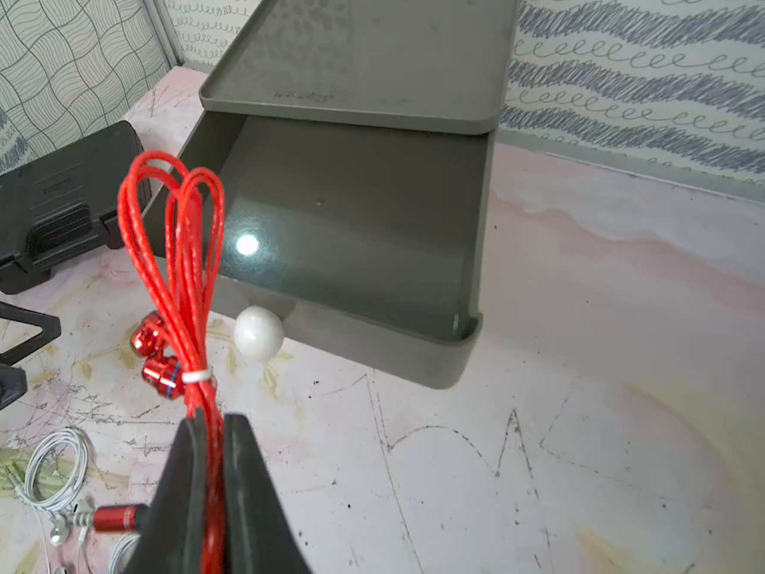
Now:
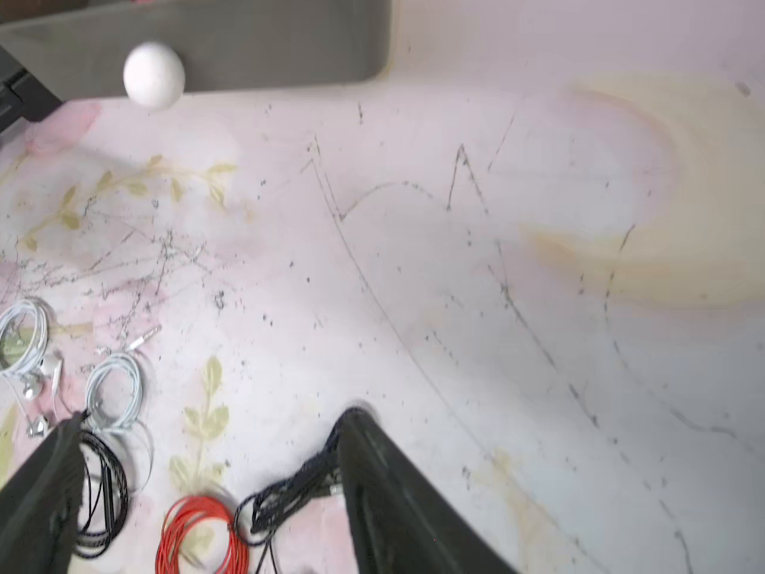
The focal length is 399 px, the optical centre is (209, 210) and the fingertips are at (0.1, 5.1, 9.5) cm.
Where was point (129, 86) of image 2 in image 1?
[235, 338]
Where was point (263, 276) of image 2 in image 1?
[304, 485]
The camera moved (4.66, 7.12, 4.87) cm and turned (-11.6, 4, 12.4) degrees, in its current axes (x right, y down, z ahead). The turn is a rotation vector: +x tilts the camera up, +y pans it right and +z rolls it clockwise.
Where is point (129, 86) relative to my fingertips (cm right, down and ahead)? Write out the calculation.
In image 1: (235, 338)
Lens distortion: small, but non-square pixels can throw off triangulation
Estimated depth ≈ 18.5 cm
Right of the camera ≈ -3.7 cm
Down from the camera ≈ -5.3 cm
From the fingertips = (right, down, depth) − fingertips = (-3.7, -5.3, 18.5) − (0.1, 5.1, 9.5) = (-3.8, -10.4, 9.0) cm
Would the fingertips close on that exact spot? no
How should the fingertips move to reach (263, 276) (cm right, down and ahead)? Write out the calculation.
In image 1: (304, 485)
Lens distortion: small, but non-square pixels can throw off triangulation
Estimated depth ≈ 31.3 cm
Right of the camera ≈ 4.2 cm
Down from the camera ≈ 4.9 cm
From the fingertips = (right, down, depth) − fingertips = (4.2, 4.9, 31.3) − (0.1, 5.1, 9.5) = (4.1, -0.2, 21.8) cm
Would the fingertips close on that exact spot? no
